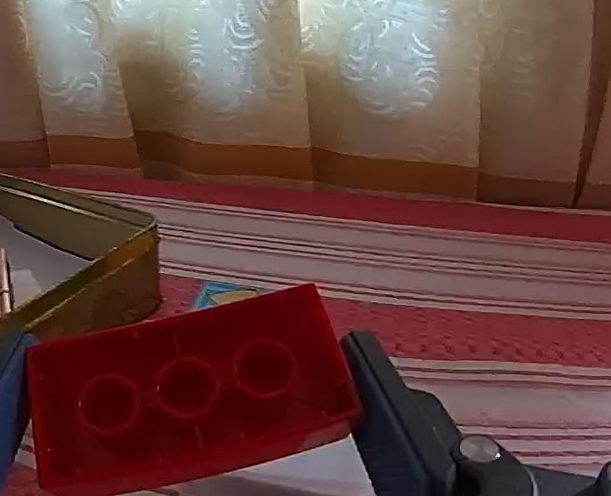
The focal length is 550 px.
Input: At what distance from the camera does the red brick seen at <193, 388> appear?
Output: 10.4cm.
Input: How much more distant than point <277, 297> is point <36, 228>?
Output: 23.7cm.
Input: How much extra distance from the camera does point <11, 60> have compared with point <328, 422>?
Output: 33.4cm.
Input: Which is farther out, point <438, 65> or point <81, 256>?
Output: Point <438, 65>.
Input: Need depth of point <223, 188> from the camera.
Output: 48.1cm.
